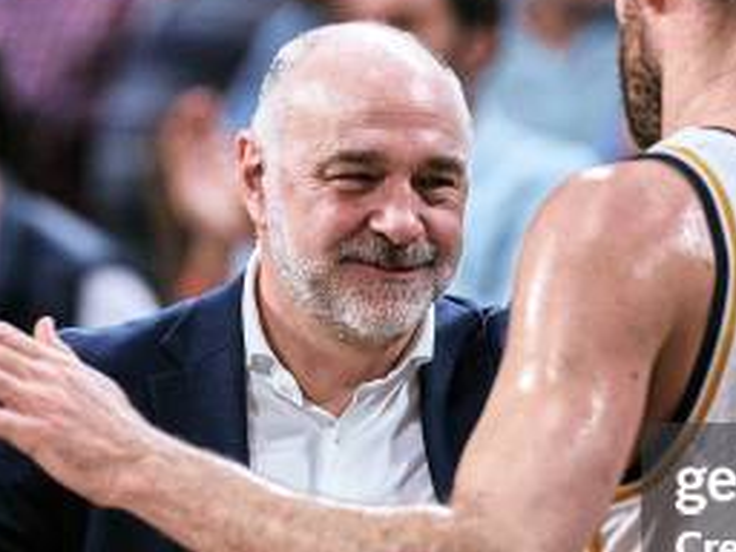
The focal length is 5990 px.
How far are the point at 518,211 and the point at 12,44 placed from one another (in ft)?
26.4

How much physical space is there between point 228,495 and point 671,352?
1.87 ft

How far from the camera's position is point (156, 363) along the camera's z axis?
30.1ft

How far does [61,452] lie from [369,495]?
1.95 metres

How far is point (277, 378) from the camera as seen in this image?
918 cm

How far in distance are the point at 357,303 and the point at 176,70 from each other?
11.5 m

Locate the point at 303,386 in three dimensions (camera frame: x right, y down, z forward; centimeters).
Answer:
(-10, 17, 921)

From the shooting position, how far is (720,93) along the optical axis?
7.73 m

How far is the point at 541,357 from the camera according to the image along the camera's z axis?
23.1 feet

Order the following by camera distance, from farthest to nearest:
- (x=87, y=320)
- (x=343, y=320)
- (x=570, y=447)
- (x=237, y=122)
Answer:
(x=237, y=122) → (x=87, y=320) → (x=343, y=320) → (x=570, y=447)

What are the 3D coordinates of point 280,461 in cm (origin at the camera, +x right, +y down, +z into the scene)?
(-13, 28, 910)

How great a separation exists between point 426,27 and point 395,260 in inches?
245

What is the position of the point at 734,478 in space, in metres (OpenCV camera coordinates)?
(0.45, 0.25, 7.31)

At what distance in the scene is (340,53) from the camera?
9.34 meters

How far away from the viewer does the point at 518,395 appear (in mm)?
7040

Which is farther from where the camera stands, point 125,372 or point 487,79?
point 487,79

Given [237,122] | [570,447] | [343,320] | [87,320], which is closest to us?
[570,447]

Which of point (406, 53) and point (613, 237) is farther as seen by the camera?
point (406, 53)

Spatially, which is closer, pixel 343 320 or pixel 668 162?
pixel 668 162

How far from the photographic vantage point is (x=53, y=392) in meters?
7.11

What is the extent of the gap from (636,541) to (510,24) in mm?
11660

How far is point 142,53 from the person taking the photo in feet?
68.5

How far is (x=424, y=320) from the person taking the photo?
920 centimetres
